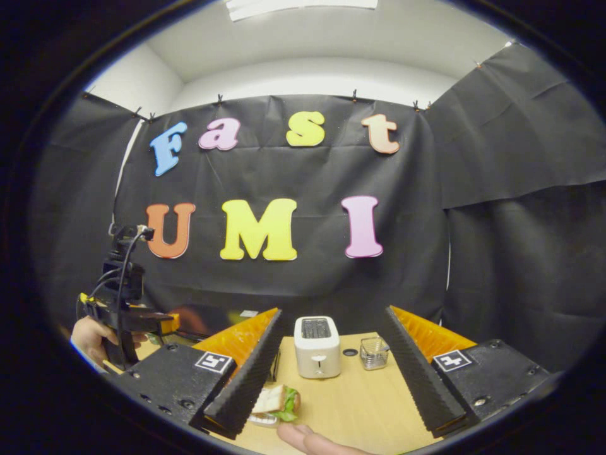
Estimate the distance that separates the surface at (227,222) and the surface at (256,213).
0.143 metres.
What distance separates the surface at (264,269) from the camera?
0.841 metres.
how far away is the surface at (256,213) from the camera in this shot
0.882 metres.
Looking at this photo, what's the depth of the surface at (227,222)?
0.873 metres.
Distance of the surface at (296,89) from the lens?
0.988 metres.
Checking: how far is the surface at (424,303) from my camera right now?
0.773 metres.
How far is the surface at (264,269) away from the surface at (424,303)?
0.763 metres.
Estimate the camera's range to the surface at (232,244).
0.856 metres.
